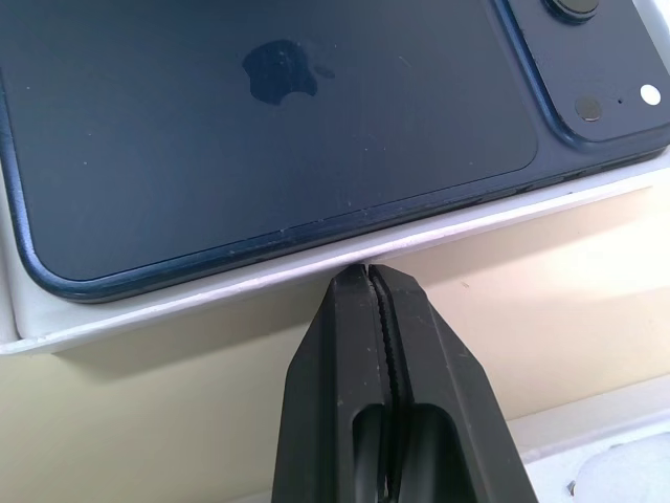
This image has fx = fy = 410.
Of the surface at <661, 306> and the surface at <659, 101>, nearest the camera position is the surface at <659, 101>.
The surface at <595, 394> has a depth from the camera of 0.11 m.
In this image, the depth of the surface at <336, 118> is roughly 0.09 m.
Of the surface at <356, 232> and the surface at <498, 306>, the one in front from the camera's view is the surface at <356, 232>.
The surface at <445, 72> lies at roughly 0.10 m from the camera.
